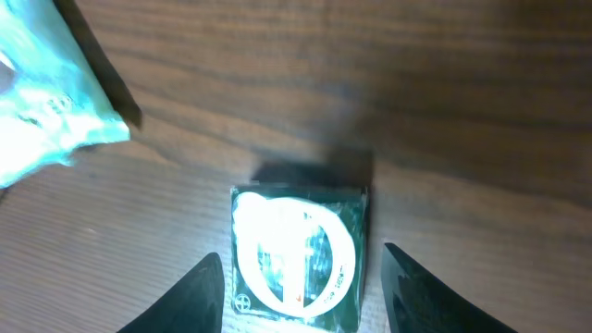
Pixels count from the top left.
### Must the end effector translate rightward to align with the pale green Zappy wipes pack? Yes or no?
No

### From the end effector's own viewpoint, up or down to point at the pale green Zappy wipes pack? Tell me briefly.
Direction: up.

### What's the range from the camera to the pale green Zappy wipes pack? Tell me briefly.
15.6 centimeters from the camera.

